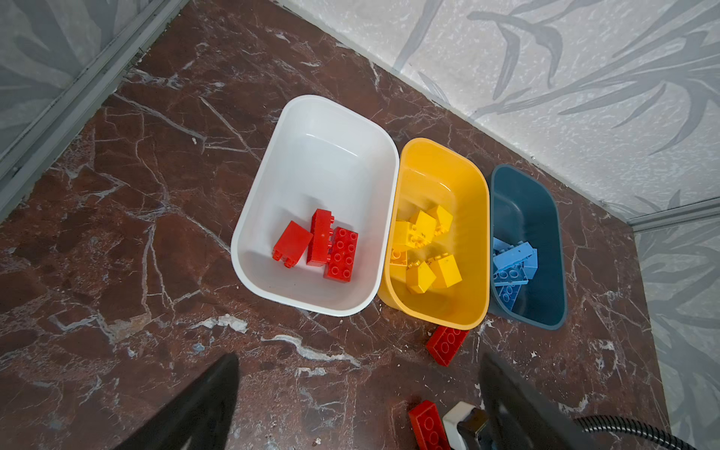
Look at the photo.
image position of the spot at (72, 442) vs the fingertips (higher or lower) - Lower.
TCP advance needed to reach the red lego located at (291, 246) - 19.3 centimetres.
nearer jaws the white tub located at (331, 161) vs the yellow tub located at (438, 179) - The white tub.
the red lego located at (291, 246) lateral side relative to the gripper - Left.
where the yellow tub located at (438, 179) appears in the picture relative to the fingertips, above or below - Above.
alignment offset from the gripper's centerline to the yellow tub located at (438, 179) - 14.8 centimetres right, 4.7 centimetres down.
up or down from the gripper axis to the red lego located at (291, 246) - Down.
